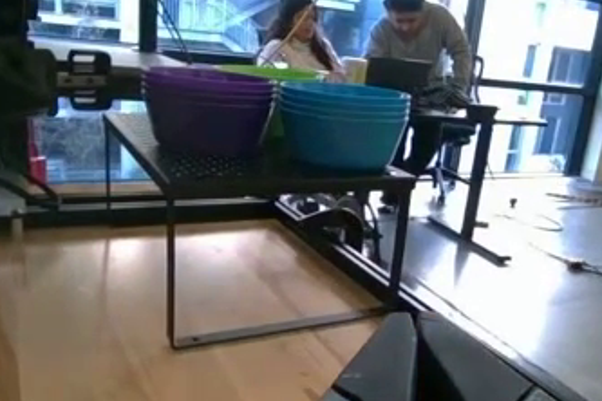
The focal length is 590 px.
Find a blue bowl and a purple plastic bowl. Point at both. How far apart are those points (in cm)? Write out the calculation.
Blue bowl: at (349, 145), depth ~ 50.0 cm
Purple plastic bowl: at (197, 129), depth ~ 50.4 cm
Offset across the image ~ 13.1 cm
Depth offset = 50.4 - 50.0 = 0.4 cm
Distance = sqrt(offset across the image**2 + depth offset**2) = sqrt(13.1**2 + 0.4**2) = 13.1 cm
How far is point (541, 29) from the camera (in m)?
4.507
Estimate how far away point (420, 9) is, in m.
2.940
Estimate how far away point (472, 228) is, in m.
3.440
